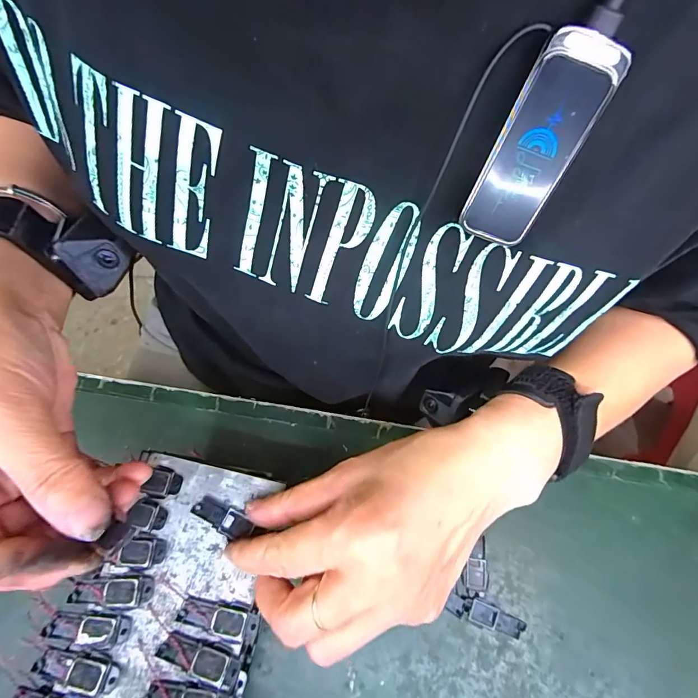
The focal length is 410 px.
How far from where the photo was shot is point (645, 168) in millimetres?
150

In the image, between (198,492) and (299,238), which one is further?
(198,492)

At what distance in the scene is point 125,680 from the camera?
196mm

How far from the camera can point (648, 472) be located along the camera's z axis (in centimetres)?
30.2

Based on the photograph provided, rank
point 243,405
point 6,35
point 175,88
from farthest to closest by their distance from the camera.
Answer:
point 243,405
point 6,35
point 175,88

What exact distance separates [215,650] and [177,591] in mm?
34

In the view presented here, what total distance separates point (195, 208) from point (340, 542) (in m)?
0.158

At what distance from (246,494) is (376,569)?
0.095m

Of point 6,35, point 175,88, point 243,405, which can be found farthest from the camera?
point 243,405

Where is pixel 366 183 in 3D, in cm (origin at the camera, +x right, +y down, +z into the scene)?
(0.7, -6.7, 16.6)

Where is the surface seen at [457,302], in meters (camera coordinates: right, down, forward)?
(0.049, -0.021, 0.184)

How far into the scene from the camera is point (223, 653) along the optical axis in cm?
19.9

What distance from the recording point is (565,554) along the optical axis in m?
0.280

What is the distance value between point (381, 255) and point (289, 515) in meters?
0.136

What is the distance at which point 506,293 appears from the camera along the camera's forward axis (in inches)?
7.01

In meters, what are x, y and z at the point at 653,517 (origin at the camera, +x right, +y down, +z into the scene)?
(0.214, 0.118, 0.287)

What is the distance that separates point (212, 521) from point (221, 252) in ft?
0.474

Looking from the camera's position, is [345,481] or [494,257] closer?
[494,257]

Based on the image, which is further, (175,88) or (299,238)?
(299,238)

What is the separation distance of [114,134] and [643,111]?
0.198 metres

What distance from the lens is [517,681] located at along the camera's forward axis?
0.824ft

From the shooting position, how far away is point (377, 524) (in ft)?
0.564

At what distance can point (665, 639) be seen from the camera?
26.2 cm
